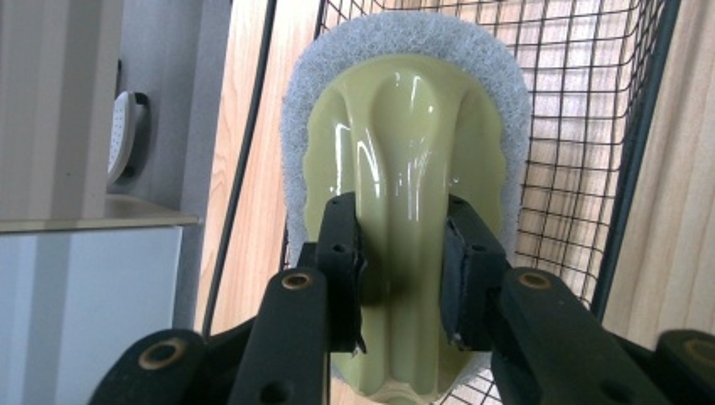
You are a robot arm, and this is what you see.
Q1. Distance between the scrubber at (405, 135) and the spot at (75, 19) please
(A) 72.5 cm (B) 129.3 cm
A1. B

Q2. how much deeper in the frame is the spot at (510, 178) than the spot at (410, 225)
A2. 2.6 cm.

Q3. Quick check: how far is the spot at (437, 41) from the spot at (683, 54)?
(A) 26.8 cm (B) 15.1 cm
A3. B

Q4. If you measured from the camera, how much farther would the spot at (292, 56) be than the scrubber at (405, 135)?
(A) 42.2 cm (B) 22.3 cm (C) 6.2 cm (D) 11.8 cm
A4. B

